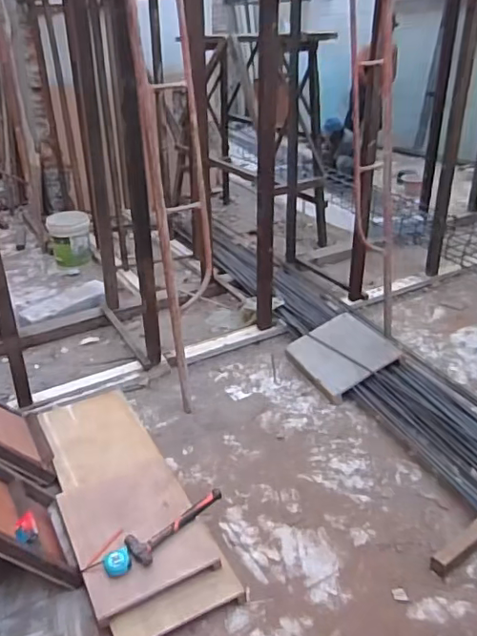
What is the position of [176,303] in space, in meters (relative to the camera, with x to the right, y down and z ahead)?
(-0.263, -0.060, 2.211)

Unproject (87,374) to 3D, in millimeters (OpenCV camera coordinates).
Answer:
(-781, 290, 2712)

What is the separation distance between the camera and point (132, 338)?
112.75 inches

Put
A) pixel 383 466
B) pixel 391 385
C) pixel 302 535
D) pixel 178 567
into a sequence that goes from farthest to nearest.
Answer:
1. pixel 391 385
2. pixel 383 466
3. pixel 302 535
4. pixel 178 567

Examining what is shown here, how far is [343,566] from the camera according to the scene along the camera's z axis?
1.801 meters

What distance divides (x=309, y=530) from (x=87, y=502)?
786 mm

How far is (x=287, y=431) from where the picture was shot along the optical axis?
2.333m

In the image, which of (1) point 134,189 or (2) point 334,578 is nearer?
(2) point 334,578

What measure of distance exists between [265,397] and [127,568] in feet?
3.654

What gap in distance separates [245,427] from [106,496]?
27.43 inches

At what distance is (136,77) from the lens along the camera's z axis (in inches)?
75.08

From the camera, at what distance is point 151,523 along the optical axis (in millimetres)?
1768

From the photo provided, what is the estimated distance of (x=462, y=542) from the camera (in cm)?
188.5

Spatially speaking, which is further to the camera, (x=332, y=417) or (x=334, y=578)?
(x=332, y=417)

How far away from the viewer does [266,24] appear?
227.0 centimetres

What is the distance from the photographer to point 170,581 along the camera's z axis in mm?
1658

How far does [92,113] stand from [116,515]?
180.4 cm

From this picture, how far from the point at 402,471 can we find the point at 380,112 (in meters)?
1.711

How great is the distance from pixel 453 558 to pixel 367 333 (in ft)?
3.719

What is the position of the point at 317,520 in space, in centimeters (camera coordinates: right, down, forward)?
(27.6, 72.0, 195.2)

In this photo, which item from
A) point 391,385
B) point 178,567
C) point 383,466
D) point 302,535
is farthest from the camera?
point 391,385

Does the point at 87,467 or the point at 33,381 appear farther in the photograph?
the point at 33,381

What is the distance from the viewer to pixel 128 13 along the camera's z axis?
180.7 cm
